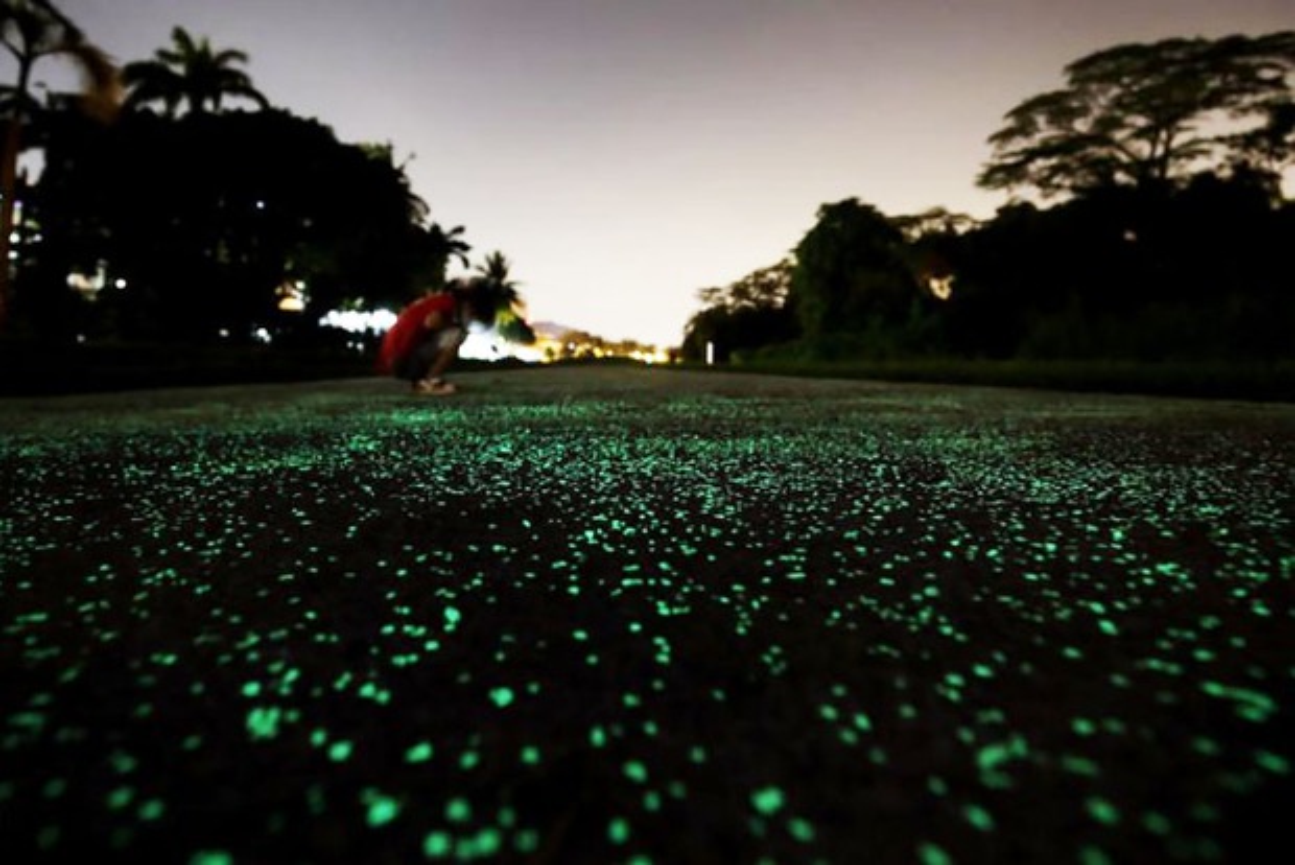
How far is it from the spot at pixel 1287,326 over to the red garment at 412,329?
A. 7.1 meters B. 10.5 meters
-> A
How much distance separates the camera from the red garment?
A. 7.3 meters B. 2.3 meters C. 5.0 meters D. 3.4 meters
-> C
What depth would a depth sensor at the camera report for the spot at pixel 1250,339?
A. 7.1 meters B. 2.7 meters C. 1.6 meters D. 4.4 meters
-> A
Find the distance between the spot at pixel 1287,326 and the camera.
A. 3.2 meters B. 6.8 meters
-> B
